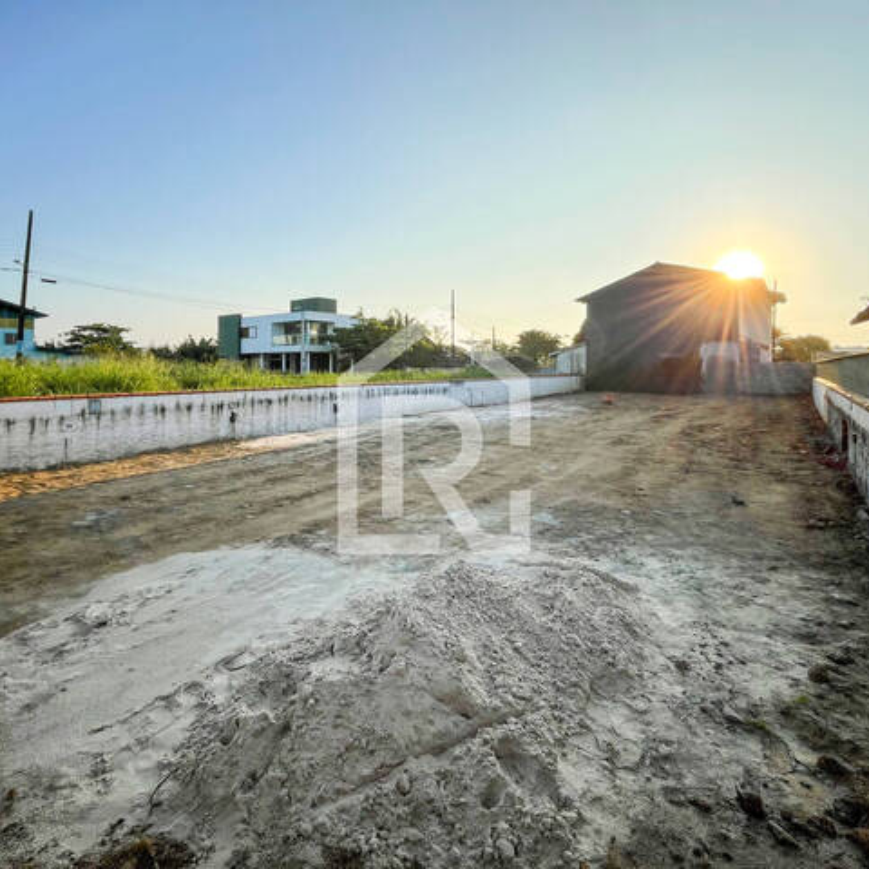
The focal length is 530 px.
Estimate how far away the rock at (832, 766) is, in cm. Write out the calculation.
Edges: (817, 758), (852, 775)
Real span ≈ 18.0 cm
Apparent span = sqrt((852 - 817)^2 + (775 - 758)^2) = 39 px
Depth = focal length * real span / apparent span = 530 * 18.0 / 39 = 244.6 cm
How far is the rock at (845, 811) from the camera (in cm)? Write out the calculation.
Edges: (831, 805), (863, 817)
Real span ≈ 14.3 cm
Apparent span = sqrt((863 - 831)^2 + (817 - 805)^2) = 34 px
Depth = focal length * real span / apparent span = 530 * 14.3 / 34 = 222.9 cm
